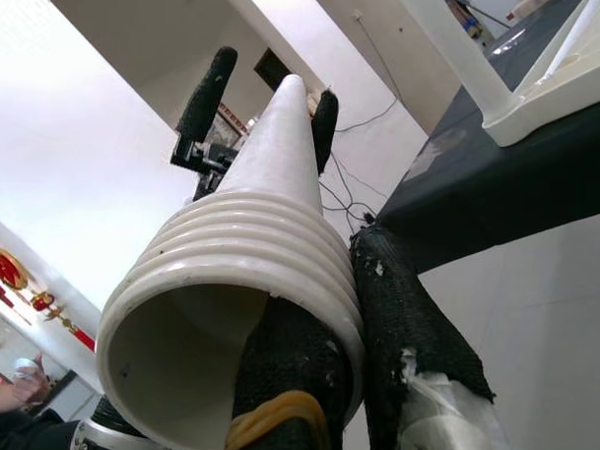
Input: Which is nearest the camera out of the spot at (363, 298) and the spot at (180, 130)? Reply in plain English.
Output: In the depth comparison of the spot at (363, 298) and the spot at (180, 130), the closer one is the spot at (363, 298).
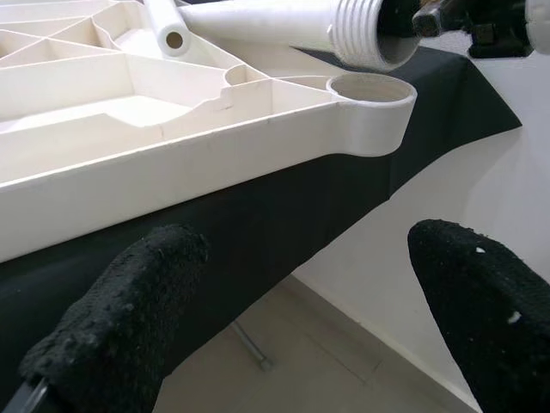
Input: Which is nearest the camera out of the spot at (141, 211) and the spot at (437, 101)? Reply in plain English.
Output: In the depth comparison of the spot at (141, 211) and the spot at (437, 101), the closer one is the spot at (141, 211).
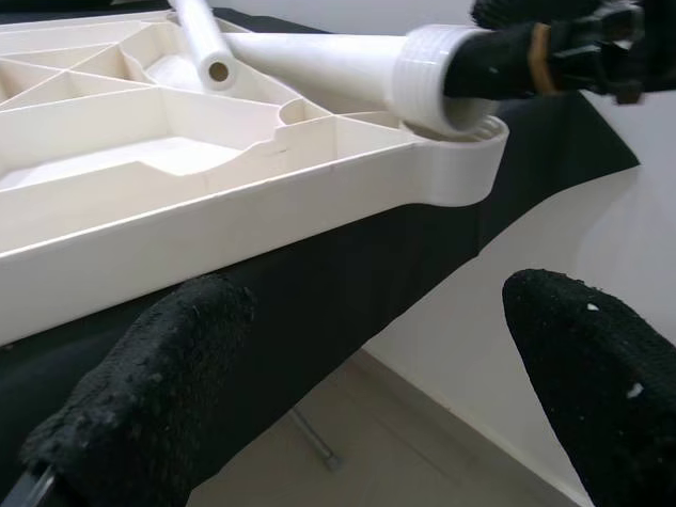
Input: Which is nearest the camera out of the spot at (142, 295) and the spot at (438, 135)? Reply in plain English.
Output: In the depth comparison of the spot at (142, 295) and the spot at (438, 135), the closer one is the spot at (142, 295).
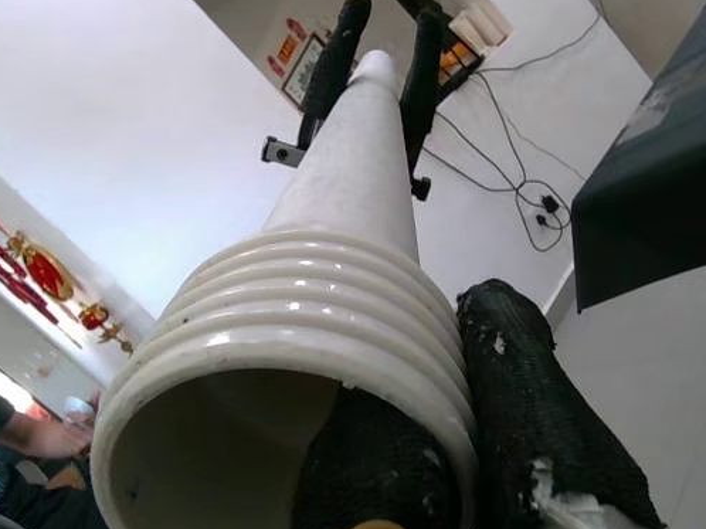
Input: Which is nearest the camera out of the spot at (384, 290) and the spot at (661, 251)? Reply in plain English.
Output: In the depth comparison of the spot at (384, 290) and the spot at (661, 251), the closer one is the spot at (384, 290).
